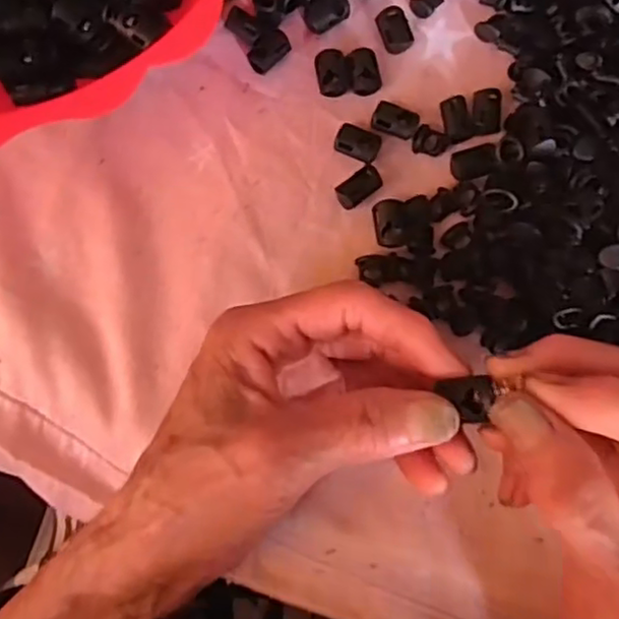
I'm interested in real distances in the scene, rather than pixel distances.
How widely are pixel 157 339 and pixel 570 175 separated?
0.185 metres

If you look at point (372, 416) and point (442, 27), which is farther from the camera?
point (442, 27)

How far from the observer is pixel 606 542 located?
7.70 inches

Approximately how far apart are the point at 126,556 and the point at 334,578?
10.2cm

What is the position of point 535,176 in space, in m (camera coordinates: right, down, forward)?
(0.093, -0.059, 0.286)

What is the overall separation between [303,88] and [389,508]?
18.1 centimetres

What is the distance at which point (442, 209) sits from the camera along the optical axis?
0.294m

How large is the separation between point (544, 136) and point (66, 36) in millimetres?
200

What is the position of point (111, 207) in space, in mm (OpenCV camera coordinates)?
(-90, -47, 287)

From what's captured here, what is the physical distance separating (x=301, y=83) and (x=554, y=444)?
0.182m

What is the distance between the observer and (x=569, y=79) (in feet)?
0.936

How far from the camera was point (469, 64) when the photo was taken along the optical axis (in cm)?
30.4

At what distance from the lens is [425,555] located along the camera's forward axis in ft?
0.922

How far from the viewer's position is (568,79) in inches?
11.24

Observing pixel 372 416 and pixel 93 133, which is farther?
pixel 93 133

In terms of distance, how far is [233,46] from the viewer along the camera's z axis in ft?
0.966

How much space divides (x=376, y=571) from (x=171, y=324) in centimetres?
12.6

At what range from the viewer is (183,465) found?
214 millimetres

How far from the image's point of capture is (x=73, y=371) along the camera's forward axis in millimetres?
276

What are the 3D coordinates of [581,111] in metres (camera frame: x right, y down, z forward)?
(0.112, -0.086, 0.283)
